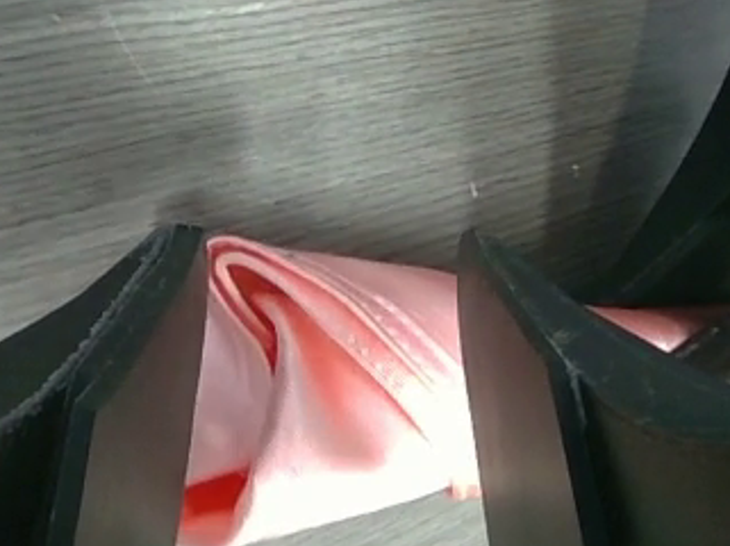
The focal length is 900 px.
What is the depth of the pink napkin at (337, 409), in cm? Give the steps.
True size ≈ 5.1 cm
Endpoints: (326, 523), (352, 260)
Size in the image = √((352 - 326)² + (523 - 260)²) = 264 px
Depth = focal length × true size / size in the image = 900 × 5.1 / 264 = 17.4 cm
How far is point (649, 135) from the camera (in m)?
0.244
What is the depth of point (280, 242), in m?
0.185
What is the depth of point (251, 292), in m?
0.174
